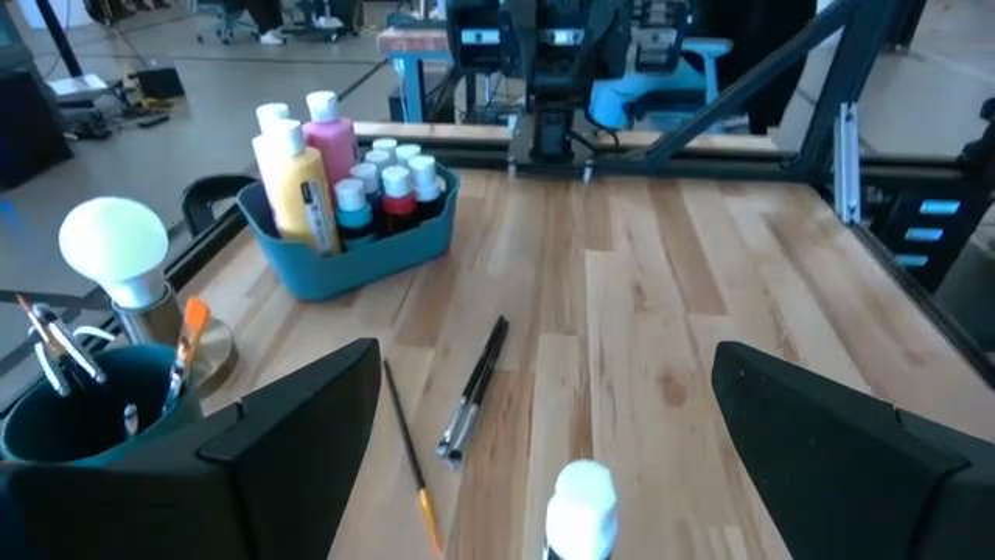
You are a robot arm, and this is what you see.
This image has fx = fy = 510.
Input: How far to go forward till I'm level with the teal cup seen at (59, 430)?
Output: I'd say 12.5 cm.
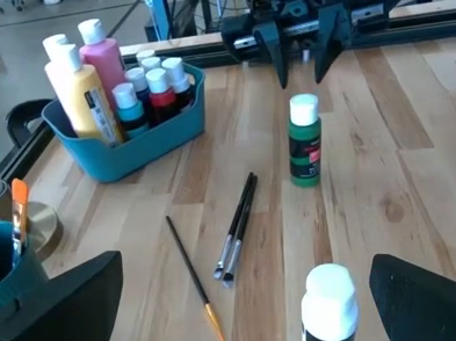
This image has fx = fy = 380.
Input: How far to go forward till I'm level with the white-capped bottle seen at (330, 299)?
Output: I'd say 8.1 cm.
